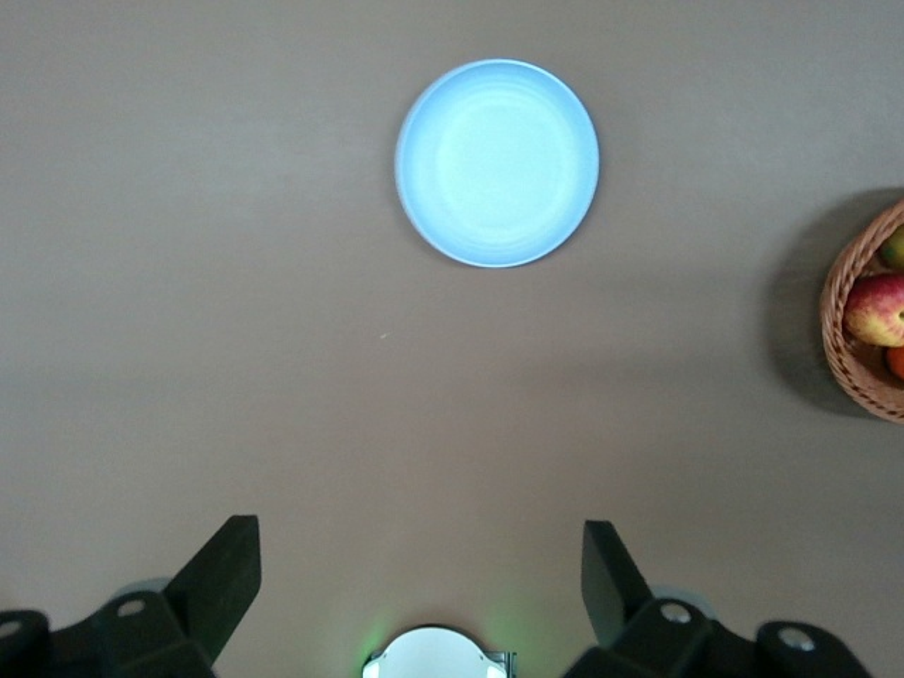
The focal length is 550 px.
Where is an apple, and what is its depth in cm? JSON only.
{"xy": [876, 308], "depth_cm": 51.6}
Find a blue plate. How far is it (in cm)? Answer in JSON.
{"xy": [497, 163], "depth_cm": 56.1}
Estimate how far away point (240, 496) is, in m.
0.675
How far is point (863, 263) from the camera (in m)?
0.510
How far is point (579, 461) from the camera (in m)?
0.643
